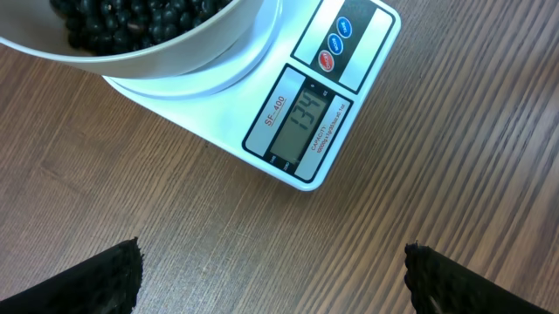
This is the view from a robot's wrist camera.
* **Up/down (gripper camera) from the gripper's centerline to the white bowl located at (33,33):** up
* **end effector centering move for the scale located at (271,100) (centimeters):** left 0.6 / up 2.1
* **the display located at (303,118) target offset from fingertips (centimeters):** right 1.7 / up 0.9 / forward 12.2
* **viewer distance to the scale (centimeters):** 19.8
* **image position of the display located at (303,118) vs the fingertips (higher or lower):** higher
